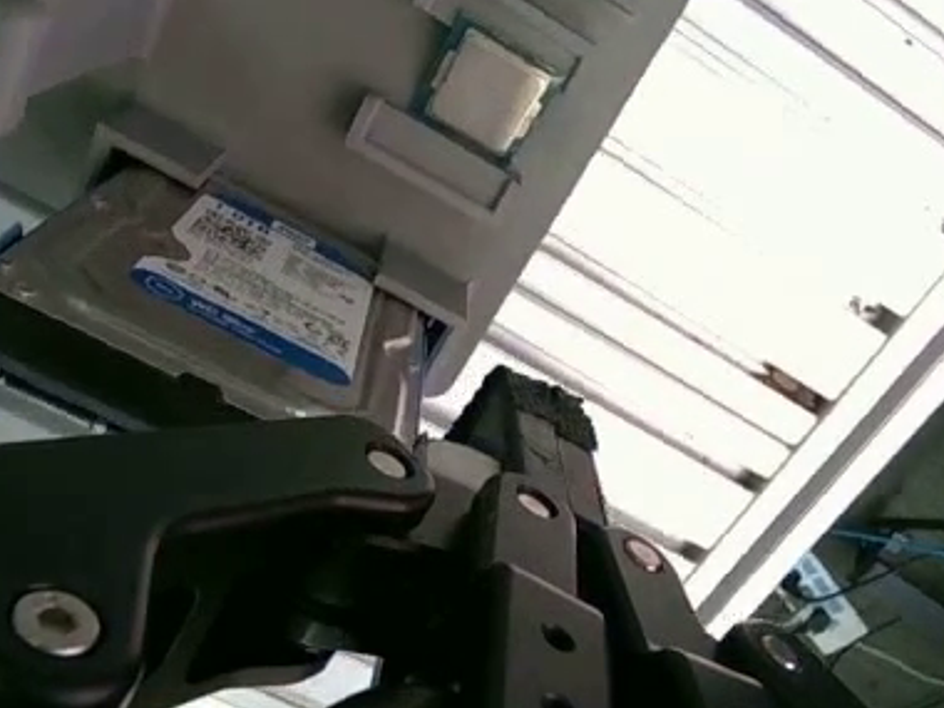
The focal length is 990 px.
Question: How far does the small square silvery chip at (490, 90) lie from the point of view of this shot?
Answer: 31.2 centimeters

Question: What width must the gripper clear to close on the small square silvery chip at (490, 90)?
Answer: 3.4 centimeters

